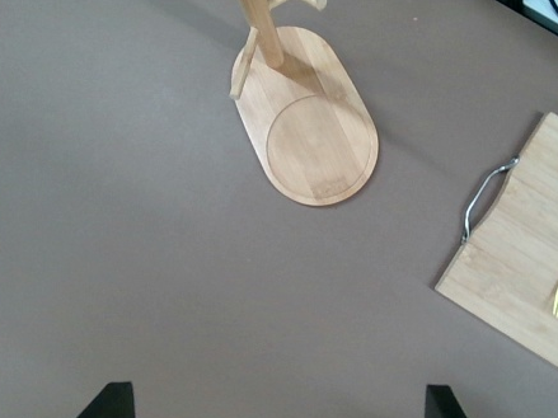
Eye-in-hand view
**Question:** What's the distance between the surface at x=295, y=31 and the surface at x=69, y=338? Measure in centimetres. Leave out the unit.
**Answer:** 45.5

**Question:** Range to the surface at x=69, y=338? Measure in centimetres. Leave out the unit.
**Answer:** 60.2

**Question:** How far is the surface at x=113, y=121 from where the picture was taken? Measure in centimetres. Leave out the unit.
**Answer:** 61.3

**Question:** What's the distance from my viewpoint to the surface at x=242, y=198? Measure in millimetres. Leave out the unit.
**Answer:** 588

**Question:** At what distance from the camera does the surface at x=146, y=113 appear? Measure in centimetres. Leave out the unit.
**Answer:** 60.9

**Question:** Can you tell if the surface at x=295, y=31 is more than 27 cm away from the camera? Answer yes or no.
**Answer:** Yes.

